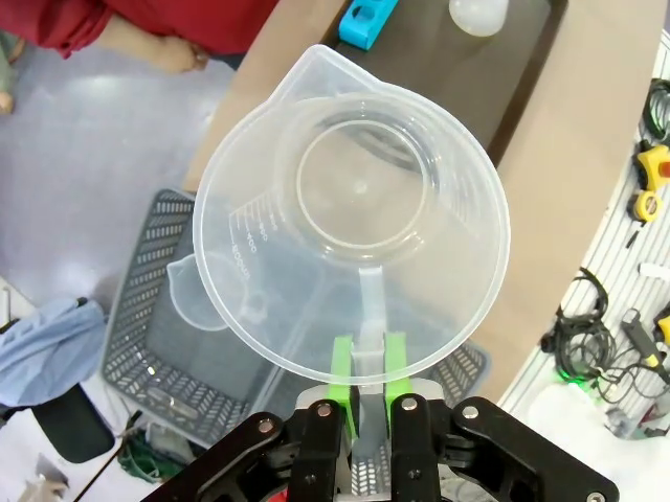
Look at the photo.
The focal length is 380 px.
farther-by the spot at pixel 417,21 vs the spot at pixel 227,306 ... 349 mm
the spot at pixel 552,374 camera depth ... 686 mm
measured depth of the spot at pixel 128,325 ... 478 mm
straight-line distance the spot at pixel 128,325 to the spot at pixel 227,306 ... 458 mm
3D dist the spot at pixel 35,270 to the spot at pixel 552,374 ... 2231 mm
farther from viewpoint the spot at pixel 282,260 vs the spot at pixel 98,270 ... The spot at pixel 98,270
